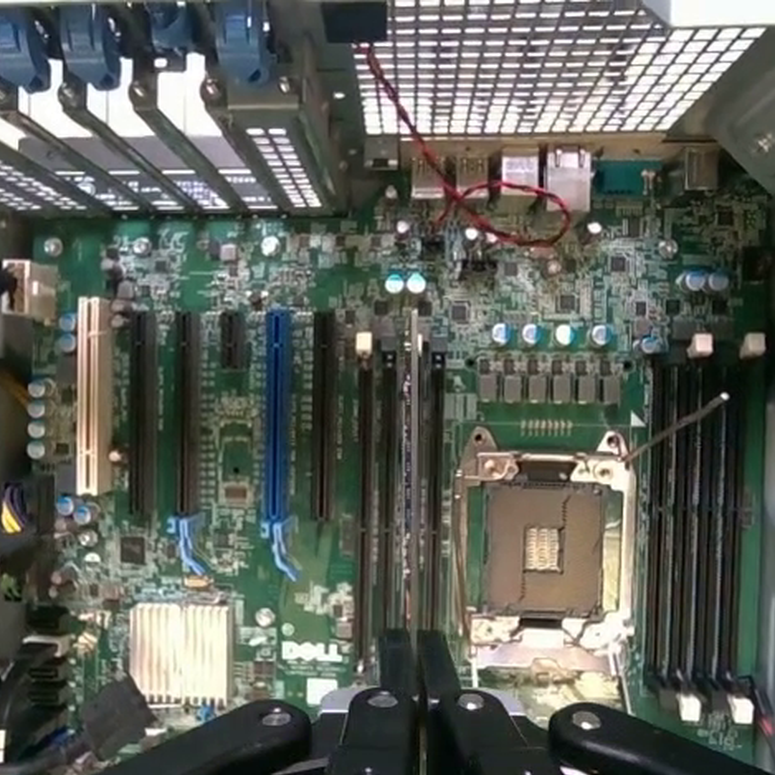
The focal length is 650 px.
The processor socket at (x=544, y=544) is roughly 78 millimetres across.
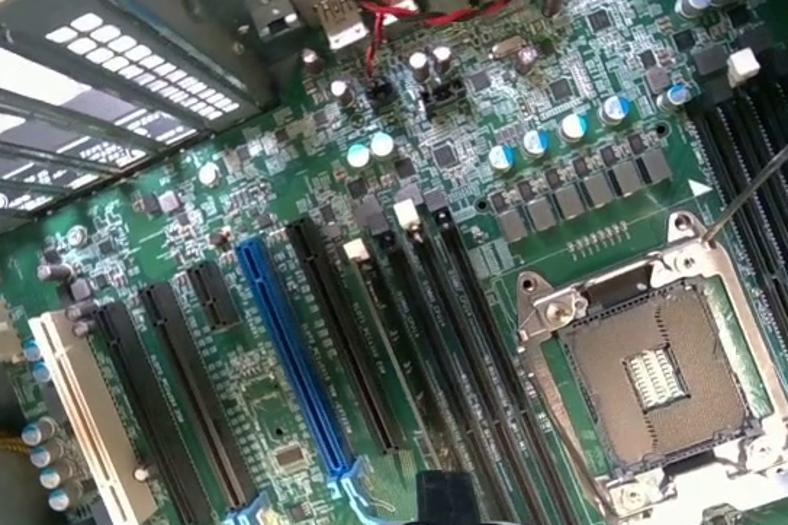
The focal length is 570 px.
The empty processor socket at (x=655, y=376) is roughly 50 millimetres across.
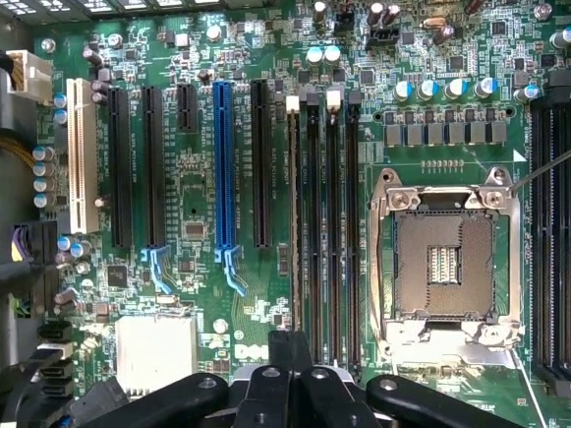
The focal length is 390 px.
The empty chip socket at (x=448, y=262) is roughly 49 millimetres across.
